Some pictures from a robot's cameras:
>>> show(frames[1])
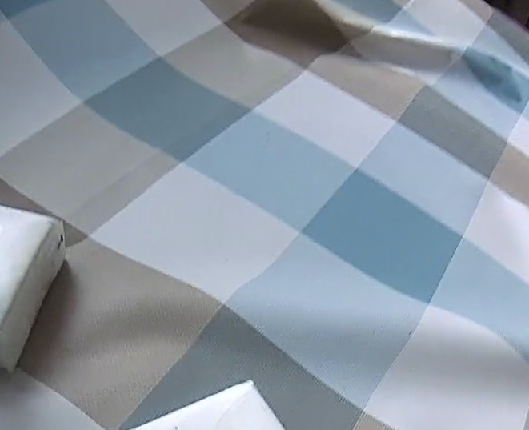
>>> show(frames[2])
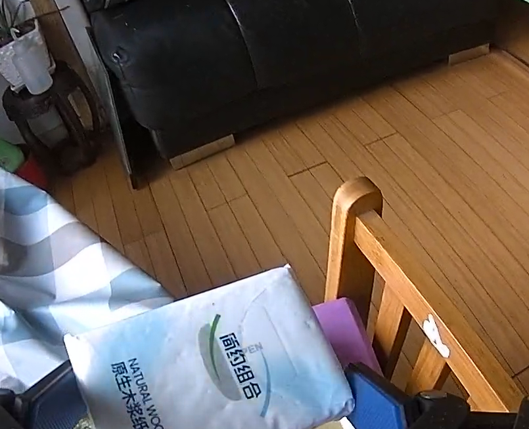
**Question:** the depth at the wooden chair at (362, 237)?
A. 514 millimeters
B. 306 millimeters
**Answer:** B

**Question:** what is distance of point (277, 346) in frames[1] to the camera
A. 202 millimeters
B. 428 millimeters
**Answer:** A

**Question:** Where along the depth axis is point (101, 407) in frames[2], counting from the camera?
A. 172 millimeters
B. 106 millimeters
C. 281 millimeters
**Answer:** B

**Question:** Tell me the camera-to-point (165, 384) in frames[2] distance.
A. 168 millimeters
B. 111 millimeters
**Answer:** B

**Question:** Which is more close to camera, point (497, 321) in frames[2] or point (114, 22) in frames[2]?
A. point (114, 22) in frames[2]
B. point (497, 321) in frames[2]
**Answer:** B

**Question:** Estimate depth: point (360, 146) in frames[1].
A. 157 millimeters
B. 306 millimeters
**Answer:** B

